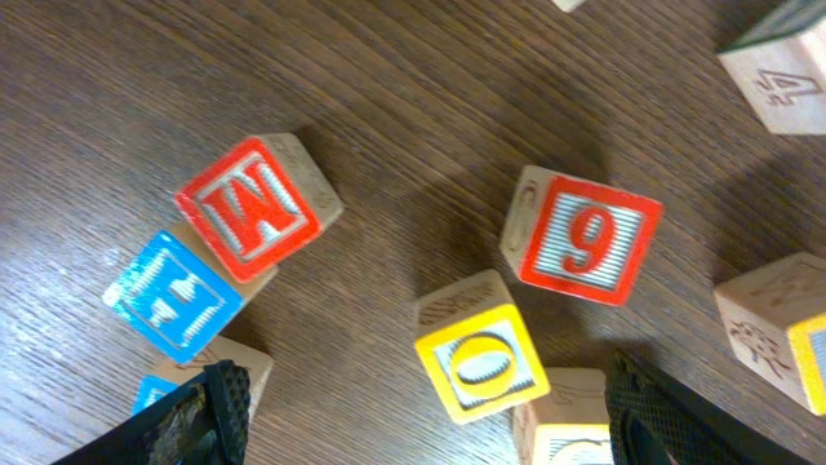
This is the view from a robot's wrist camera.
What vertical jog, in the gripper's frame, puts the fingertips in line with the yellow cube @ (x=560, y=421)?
down: 3.2 centimetres
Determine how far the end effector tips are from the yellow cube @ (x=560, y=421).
roughly 5.7 centimetres
